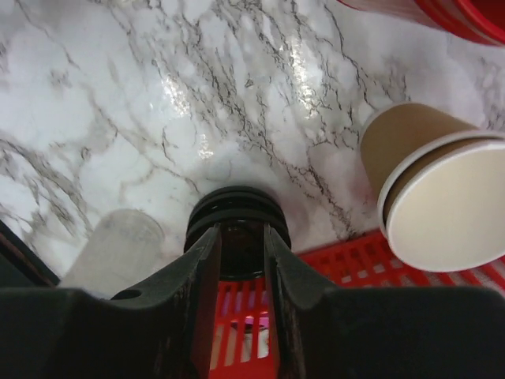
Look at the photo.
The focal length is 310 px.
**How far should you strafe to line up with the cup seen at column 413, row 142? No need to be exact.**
Right: 10 cm.

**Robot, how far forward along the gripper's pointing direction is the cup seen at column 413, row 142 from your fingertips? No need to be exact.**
About 5 cm.

